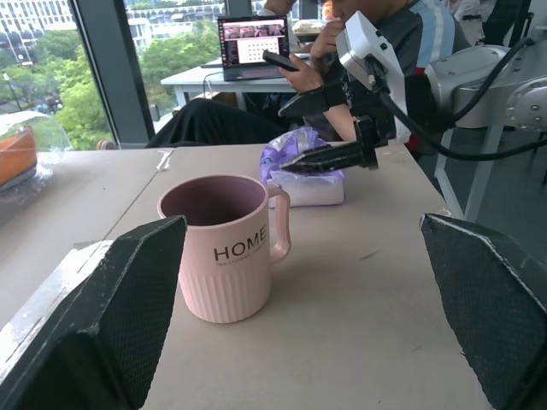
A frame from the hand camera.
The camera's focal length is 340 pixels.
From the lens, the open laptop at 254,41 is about 103.6 cm away.
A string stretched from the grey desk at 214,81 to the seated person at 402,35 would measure 51.7 cm.
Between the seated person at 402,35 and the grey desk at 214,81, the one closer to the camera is the seated person.
